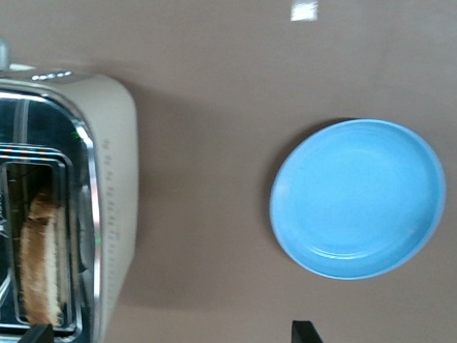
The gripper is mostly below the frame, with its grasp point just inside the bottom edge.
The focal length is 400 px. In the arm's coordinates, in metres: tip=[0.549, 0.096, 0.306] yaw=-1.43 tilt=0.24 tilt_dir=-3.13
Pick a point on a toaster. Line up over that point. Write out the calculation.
Toaster: at (28, 127)
Spot straight below the gripper: (200, 143)
Error right in the image ≈ -0.113 m
Error up in the image ≈ 0.057 m
Image right, in the arm's axes = (cos(yaw), sin(yaw)) = (cos(-1.43), sin(-1.43)) = (0.140, -0.990)
Image up, in the arm's axes = (-sin(yaw), cos(yaw)) = (0.990, 0.140)
Move = error right * image right + error up * image up = -0.113 * (0.140, -0.990) + 0.057 * (0.990, 0.140) = (0.041, 0.120) m
Goal = tip + move = (0.549, 0.096) + (0.041, 0.120) = (0.590, 0.216) m
Length of the move = sqrt(0.041^2 + 0.120^2) = 0.127 m
Lined up before moving (within 0.02 m)? 0.127 >= 0.02, so no
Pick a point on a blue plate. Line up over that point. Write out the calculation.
Blue plate: at (359, 190)
Spot straight below the gripper: (200, 143)
Error right in the image ≈ 0.189 m
Error up in the image ≈ -0.058 m
Image right, in the arm's axes = (cos(yaw), sin(yaw)) = (cos(-1.43), sin(-1.43)) = (0.140, -0.990)
Image up, in the arm's axes = (-sin(yaw), cos(yaw)) = (0.990, 0.140)
Move = error right * image right + error up * image up = 0.189 * (0.140, -0.990) + (-0.058) * (0.990, 0.140) = (-0.031, -0.195) m
Goal = tip + move = (0.549, 0.096) + (-0.031, -0.195) = (0.518, -0.099) m
Length of the move = sqrt((-0.031)^2 + (-0.195)^2) = 0.197 m
Lined up before moving (within 0.02 m)? 0.197 >= 0.02, so no
